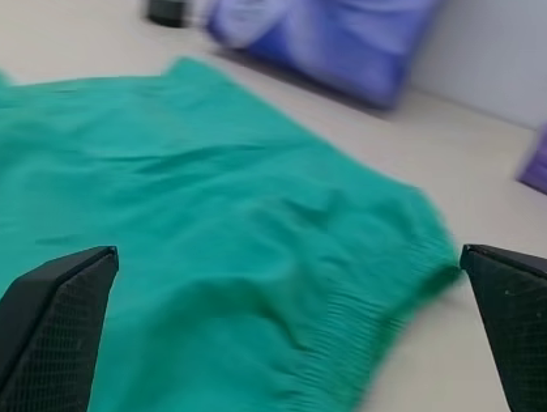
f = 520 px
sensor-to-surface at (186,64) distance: 49.6 cm
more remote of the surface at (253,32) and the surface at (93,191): the surface at (253,32)
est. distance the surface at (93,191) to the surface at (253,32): 35.8 cm
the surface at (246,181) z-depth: 33.2 cm
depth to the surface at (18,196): 25.6 cm
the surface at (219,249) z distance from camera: 25.1 cm
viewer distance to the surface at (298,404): 19.6 cm
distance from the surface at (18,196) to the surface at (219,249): 10.8 cm
